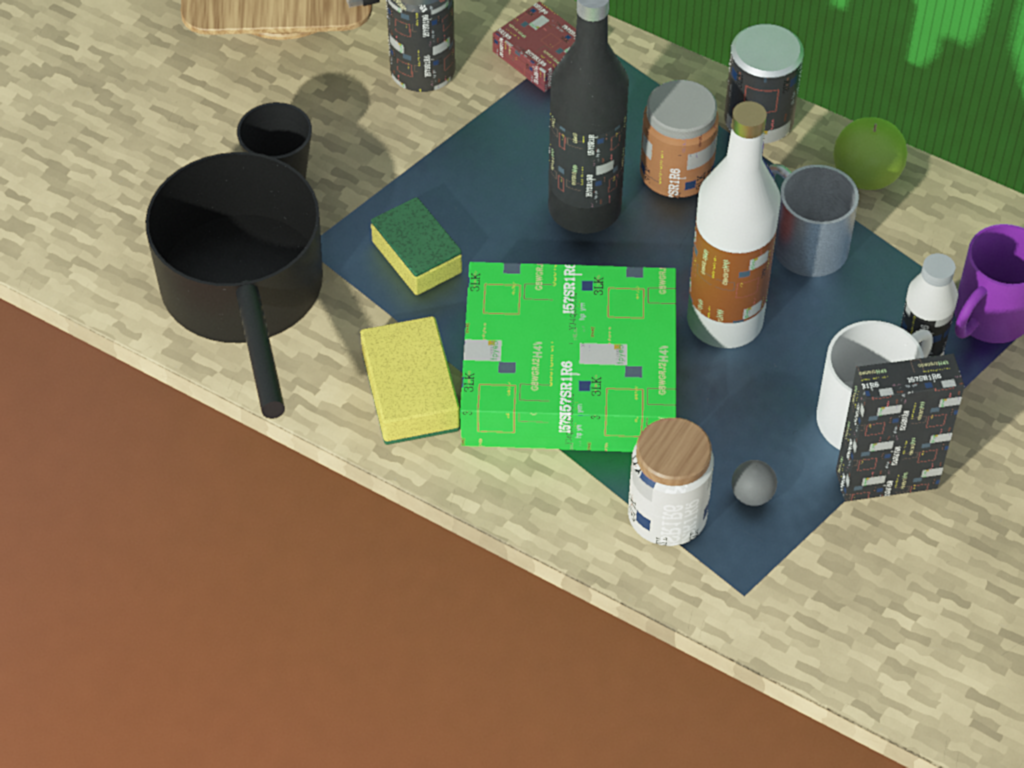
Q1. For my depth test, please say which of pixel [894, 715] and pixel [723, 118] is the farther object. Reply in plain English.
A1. Measured from the camera, the farther of pixel [894, 715] and pixel [723, 118] is pixel [723, 118].

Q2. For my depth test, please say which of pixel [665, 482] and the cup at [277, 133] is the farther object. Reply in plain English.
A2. Measured from the camera, the farther of pixel [665, 482] and the cup at [277, 133] is the cup at [277, 133].

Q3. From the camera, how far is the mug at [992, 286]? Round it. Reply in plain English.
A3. Relative to the camera, the mug at [992, 286] sits at a depth of 232 centimeters.

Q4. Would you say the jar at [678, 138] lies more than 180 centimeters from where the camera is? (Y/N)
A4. Y

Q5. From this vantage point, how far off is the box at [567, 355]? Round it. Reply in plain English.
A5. The camera's distance to the box at [567, 355] comes out to 231 centimeters.

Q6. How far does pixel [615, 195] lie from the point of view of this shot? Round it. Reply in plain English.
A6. The estimated depth of pixel [615, 195] from the camera is 244 centimeters.

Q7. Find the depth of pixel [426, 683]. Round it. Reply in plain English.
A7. Pixel [426, 683] is at a depth of 321 centimeters.

